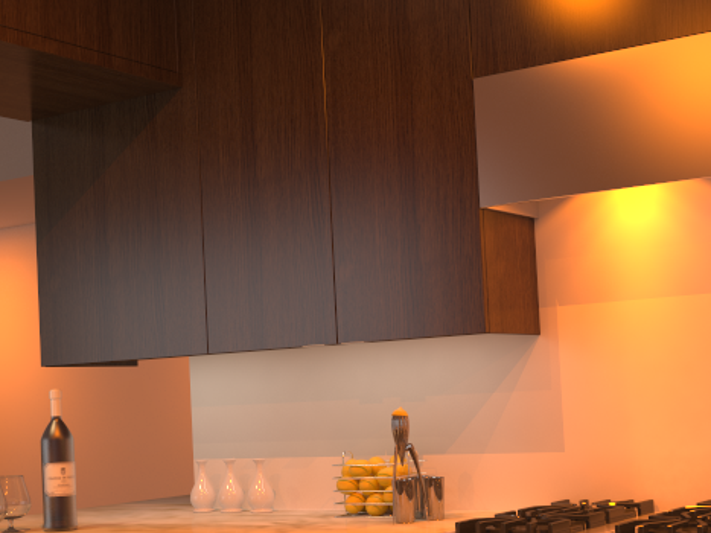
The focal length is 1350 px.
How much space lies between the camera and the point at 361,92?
11.5ft

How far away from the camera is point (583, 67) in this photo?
3182mm

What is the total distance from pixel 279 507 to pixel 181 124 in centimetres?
115

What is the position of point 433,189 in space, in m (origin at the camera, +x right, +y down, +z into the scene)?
(0.19, -0.19, 3.39)

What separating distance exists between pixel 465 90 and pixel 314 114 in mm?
449

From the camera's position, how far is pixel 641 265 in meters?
3.40

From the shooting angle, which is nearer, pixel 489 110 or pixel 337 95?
pixel 489 110

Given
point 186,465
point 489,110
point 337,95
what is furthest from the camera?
point 186,465

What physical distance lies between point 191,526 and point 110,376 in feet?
18.8

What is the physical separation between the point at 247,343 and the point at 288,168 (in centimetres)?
49

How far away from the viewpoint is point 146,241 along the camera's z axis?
153 inches

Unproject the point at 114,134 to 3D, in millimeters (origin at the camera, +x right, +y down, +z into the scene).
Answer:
(-709, -387, 3981)

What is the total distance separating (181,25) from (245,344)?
0.94 meters

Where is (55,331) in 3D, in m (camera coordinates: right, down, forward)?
(-0.91, 0.20, 4.07)

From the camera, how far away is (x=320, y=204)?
3.57 m

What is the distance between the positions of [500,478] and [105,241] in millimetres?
1354

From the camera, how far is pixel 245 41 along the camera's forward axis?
3735mm

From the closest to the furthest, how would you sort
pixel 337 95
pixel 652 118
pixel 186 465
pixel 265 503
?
pixel 652 118 < pixel 337 95 < pixel 265 503 < pixel 186 465

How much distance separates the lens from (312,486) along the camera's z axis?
3.90 m

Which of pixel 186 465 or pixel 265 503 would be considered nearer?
pixel 265 503

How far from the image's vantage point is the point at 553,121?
10.6ft

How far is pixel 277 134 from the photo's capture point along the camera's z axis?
3.66m

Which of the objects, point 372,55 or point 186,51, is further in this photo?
point 186,51
